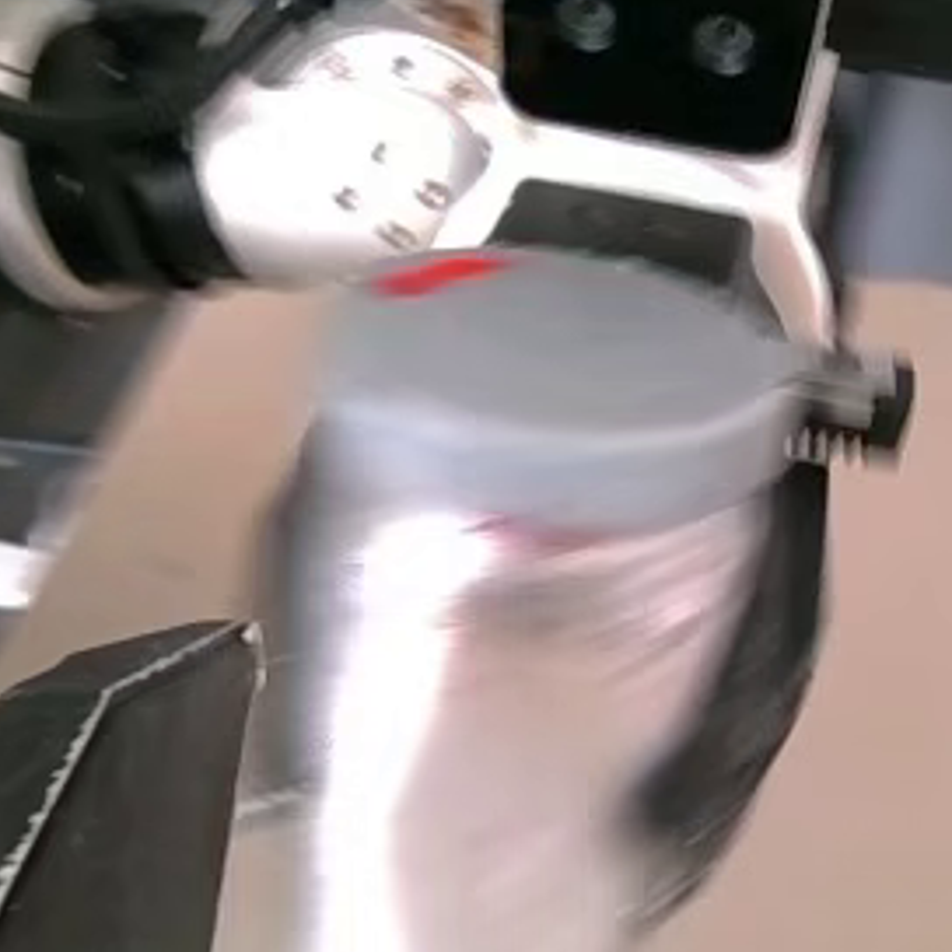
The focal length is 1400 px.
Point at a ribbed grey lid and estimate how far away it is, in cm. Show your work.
Location: (561, 390)
Edge pixels: (331, 343), (788, 434)
Span in pixels = √((788 - 331)² + (434 - 343)²) = 466 px
Actual span ≈ 4.4 cm
Depth = focal length × actual span / span in pixels = 1400 × 4.4 / 466 = 13.2 cm
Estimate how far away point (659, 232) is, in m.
0.186
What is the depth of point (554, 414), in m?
0.122
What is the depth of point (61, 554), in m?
0.431
